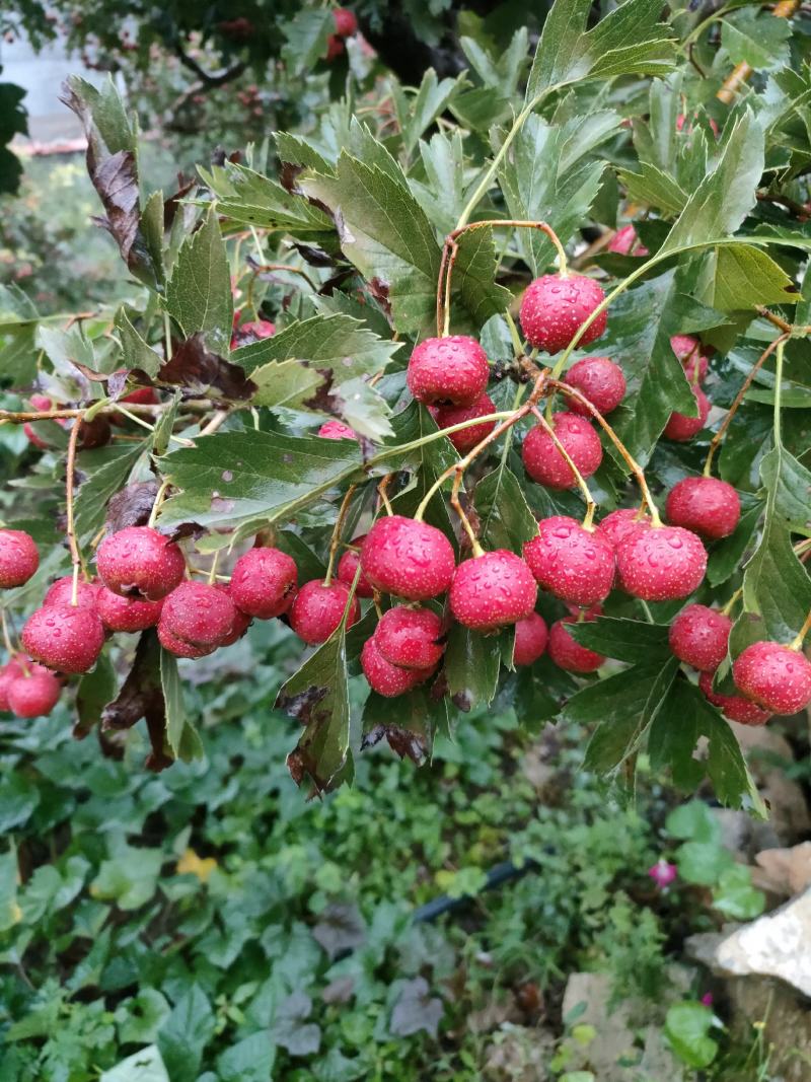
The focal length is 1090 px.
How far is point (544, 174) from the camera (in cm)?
29.4
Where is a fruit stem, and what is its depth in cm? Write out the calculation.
Pixel: (69, 510)
Edge pixels: (74, 421), (74, 604)
Size in the image = 604 - 421 = 183 px
Actual size ≈ 5.0 cm
Distance = focal length * actual size / size in the image = 1090 * 5.0 / 183 = 29.8 cm
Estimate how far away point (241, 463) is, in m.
0.27
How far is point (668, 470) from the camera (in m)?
0.35
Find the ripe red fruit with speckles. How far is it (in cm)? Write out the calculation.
Pixel: (408, 559)
Edge pixels: (365, 539), (452, 577)
Size in the image = sqrt((452 - 365)^2 + (577 - 539)^2) = 95 px
Actual size ≈ 2.3 cm
Distance = focal length * actual size / size in the image = 1090 * 2.3 / 95 = 26.4 cm
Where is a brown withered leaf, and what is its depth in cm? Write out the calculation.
Pixel: (206, 372)
Edge pixels: (170, 360), (255, 390)
Size in the image = sqrt((255 - 170)^2 + (390 - 360)^2) = 90 px
Actual size ≈ 2.2 cm
Distance = focal length * actual size / size in the image = 1090 * 2.2 / 90 = 26.6 cm
